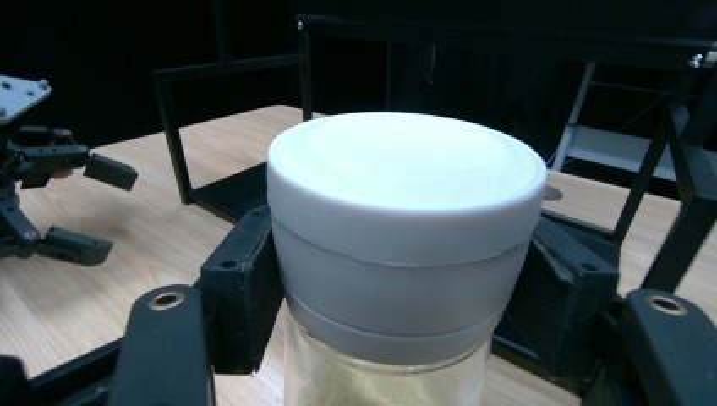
distant one of the spot at (225,295), the spot at (633,119) ... spot at (633,119)
the spot at (102,102) distance to camera (cm) ... 102
the spot at (641,129) distance from lens (cm) ... 144
the spot at (276,351) z distance from camera (cm) ... 21
the spot at (207,207) camera distance (cm) ... 34
the spot at (207,207) to the spot at (102,102) straight line (cm) ... 93
